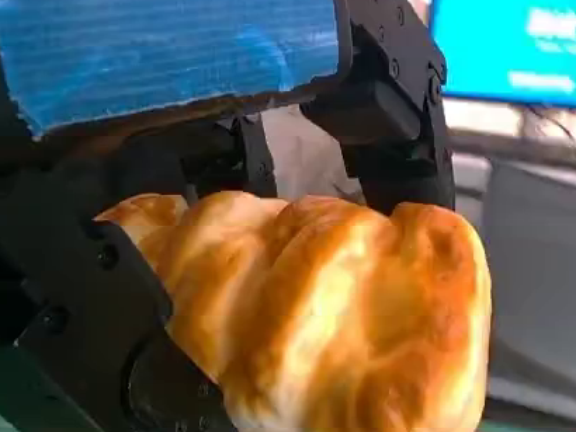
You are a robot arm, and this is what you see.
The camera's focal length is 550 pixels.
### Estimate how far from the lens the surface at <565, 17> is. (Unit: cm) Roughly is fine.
101

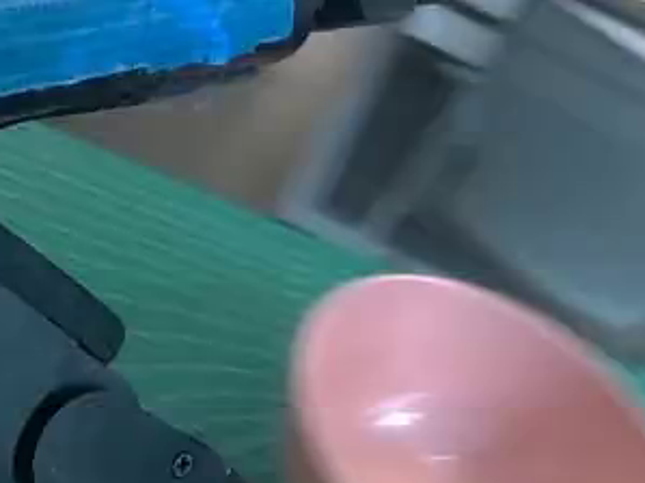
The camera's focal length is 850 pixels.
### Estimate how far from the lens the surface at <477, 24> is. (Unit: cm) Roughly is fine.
112

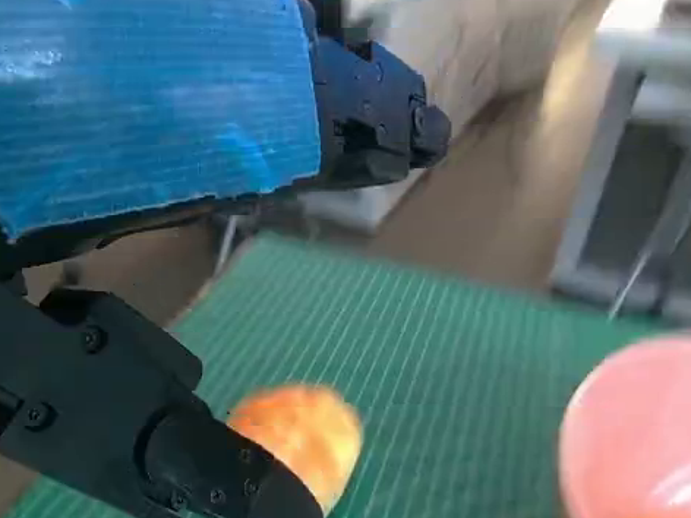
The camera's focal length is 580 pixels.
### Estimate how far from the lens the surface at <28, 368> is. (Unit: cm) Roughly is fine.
7

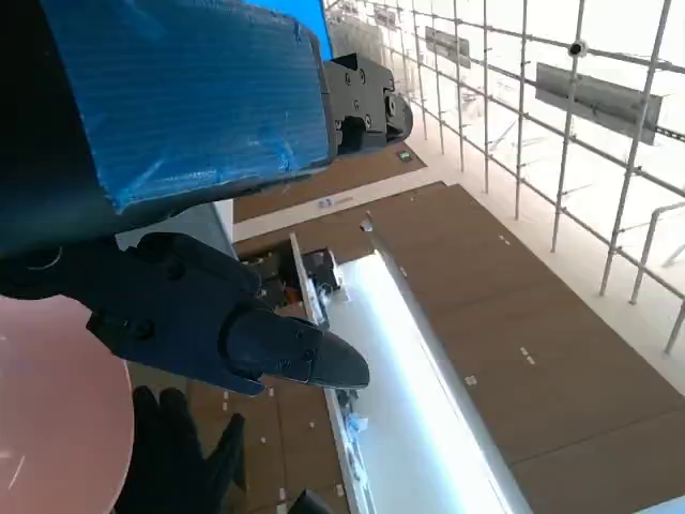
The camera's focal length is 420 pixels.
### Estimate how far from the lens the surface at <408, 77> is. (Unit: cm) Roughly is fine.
504

